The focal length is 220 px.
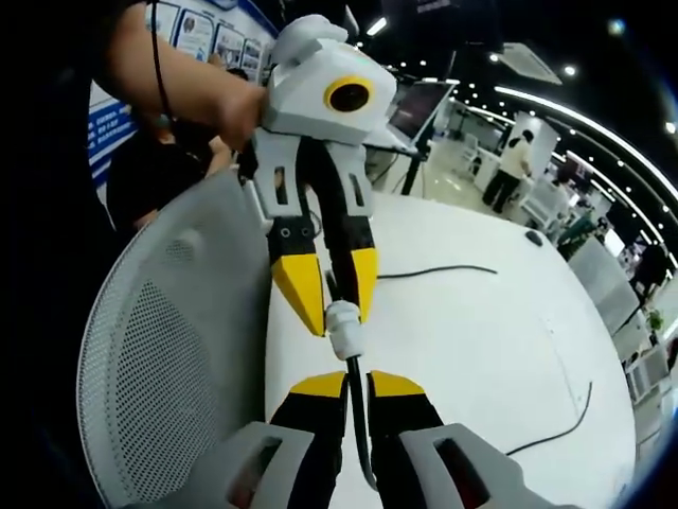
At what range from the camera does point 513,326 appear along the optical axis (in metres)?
0.36

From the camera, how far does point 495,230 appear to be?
659 millimetres

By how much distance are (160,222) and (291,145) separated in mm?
164

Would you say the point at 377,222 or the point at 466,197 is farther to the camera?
the point at 466,197

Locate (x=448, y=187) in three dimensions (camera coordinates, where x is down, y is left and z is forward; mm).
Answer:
(-1224, -1604, 3206)

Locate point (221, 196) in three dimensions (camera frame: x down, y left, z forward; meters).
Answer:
(-0.091, 0.173, 0.261)

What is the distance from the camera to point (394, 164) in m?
2.04

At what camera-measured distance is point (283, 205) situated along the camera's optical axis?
0.12 meters

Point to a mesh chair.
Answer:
(159, 360)

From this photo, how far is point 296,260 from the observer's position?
0.12 metres

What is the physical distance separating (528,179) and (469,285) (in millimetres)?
3288

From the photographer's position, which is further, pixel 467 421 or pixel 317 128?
pixel 467 421

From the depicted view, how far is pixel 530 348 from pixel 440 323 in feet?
0.77

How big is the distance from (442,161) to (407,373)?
4.84 meters

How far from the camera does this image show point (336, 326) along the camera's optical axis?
118 mm

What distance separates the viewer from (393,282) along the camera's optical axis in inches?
15.01

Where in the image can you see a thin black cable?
(359,425)

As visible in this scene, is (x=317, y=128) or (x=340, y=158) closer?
(x=317, y=128)

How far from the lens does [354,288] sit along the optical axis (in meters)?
0.14

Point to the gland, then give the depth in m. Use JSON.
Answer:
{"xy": [344, 327], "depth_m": 0.117}
